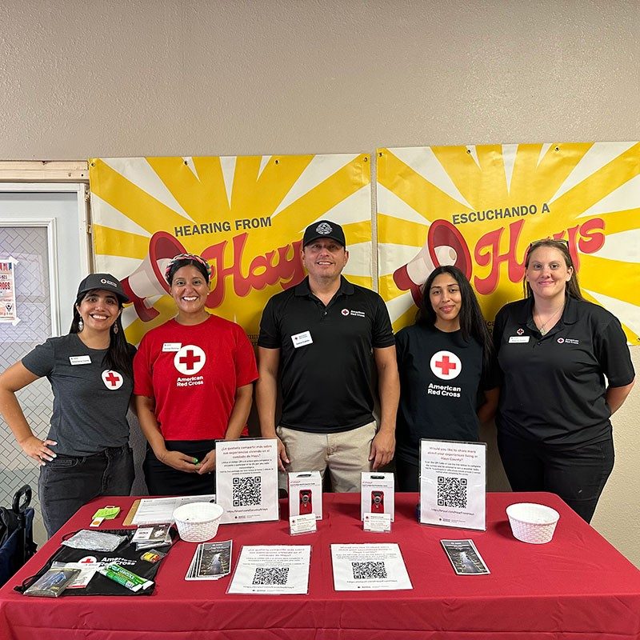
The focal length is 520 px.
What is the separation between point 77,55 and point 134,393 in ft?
5.00

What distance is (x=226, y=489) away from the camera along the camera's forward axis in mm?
1549

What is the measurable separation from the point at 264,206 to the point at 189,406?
957 mm

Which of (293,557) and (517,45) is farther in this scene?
(517,45)

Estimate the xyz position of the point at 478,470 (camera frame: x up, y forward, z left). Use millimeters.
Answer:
(-428, 1487, -450)

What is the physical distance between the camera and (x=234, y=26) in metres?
2.34

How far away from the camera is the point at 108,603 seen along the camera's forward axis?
1.18m

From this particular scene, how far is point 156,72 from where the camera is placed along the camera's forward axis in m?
2.35

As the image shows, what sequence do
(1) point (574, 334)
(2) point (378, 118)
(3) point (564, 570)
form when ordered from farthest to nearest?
1. (2) point (378, 118)
2. (1) point (574, 334)
3. (3) point (564, 570)

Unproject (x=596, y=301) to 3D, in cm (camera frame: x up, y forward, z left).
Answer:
(9, 245, -129)

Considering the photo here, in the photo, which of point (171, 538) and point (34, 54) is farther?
point (34, 54)

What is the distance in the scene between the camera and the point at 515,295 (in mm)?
2453

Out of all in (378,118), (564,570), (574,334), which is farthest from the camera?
(378,118)

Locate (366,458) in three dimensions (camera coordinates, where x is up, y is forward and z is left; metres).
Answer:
(-0.58, 2.18, -0.19)

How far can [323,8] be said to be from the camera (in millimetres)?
2340

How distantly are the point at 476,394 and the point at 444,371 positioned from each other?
170 mm

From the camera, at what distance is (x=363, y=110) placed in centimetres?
238

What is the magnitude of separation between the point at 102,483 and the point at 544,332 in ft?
5.97

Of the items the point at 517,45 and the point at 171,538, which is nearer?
the point at 171,538

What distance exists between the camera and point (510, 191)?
95.0 inches

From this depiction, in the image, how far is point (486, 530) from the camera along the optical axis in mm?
1497

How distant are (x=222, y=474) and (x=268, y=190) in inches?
53.0

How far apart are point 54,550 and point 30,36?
7.08 feet
